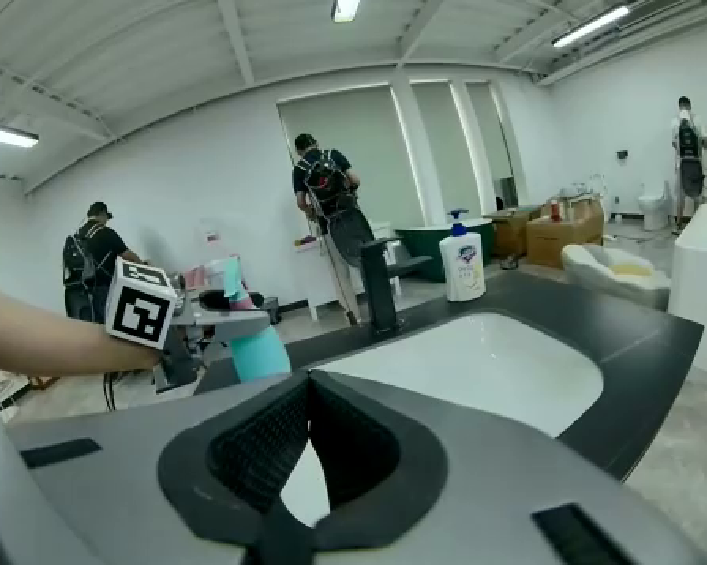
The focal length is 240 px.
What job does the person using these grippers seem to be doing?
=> They seem to be cleaning or tidying around a bathroom sink.
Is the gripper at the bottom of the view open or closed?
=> It looks mostly closed
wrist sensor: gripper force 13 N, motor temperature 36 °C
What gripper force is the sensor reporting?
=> 13 N
how far away is the bottle @ (261, 354) from the camera in this shot
Give it in cm. Leave out the unit.
=> 30
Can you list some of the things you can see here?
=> I can see a white sink in a dark countertop, a black faucet, a white pump bottle, a teal bottle, a cube with a black-and-white marker, cardboard boxes, a toilet and several people wearing backpacks.
